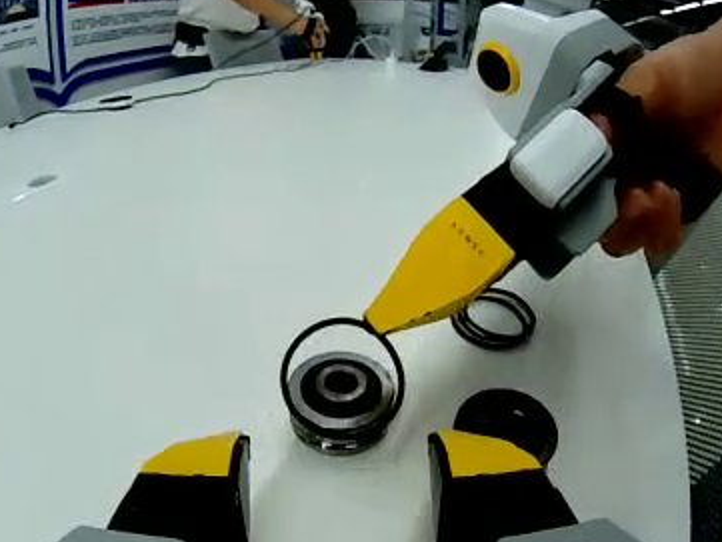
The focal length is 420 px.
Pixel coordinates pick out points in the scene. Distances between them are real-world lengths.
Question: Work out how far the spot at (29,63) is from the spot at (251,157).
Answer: 202.2 cm.

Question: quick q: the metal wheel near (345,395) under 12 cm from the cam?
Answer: No.

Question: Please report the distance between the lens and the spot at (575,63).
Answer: 14.6 cm.

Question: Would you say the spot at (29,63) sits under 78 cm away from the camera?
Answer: No.

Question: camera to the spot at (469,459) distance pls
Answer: 9.4 cm.

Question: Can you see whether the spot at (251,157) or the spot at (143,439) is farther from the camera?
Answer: The spot at (251,157).

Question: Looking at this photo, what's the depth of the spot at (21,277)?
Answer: 23.0 cm.

